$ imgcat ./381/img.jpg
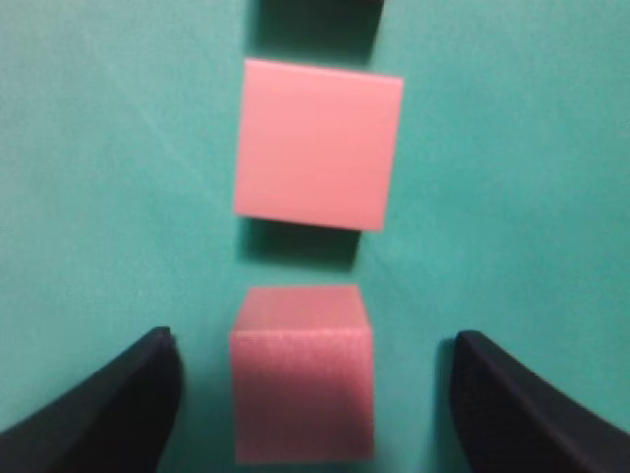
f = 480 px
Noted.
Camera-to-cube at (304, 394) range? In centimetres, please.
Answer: Approximately 10.2cm.
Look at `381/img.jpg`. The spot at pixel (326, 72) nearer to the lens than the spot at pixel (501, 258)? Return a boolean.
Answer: True
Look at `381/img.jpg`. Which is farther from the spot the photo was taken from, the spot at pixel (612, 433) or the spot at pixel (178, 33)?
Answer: The spot at pixel (178, 33).
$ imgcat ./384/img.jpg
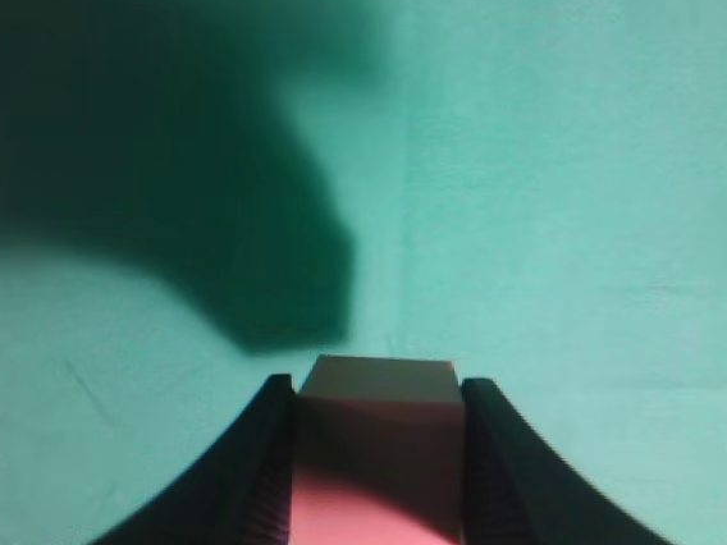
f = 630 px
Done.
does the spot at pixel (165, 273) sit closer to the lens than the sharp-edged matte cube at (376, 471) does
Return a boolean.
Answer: False
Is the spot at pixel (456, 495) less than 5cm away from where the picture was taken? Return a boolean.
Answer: False
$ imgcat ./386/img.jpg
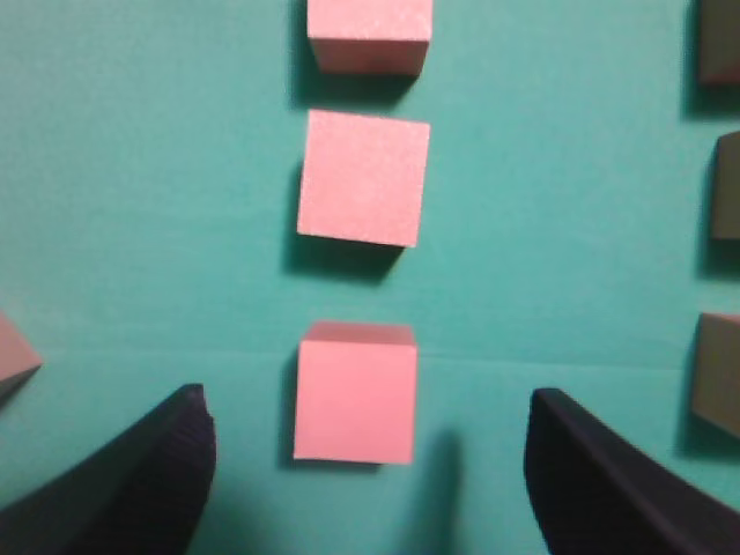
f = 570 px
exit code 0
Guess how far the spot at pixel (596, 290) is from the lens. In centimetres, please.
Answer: Approximately 17.0cm.
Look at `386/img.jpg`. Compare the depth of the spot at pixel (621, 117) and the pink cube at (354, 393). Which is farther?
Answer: The spot at pixel (621, 117).
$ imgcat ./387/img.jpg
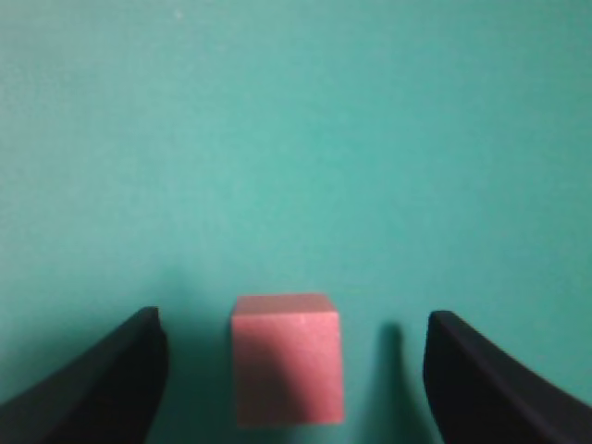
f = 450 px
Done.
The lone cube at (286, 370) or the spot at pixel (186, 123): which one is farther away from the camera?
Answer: The spot at pixel (186, 123).
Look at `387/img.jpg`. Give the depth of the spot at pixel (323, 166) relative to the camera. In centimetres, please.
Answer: Approximately 15.3cm.
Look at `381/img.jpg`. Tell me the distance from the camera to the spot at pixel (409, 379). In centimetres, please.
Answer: Approximately 13.2cm.
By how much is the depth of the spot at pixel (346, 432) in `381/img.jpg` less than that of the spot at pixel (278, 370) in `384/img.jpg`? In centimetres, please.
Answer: 6.9cm.
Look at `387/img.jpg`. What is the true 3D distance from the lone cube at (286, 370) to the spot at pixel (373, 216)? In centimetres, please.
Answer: Approximately 5.8cm.
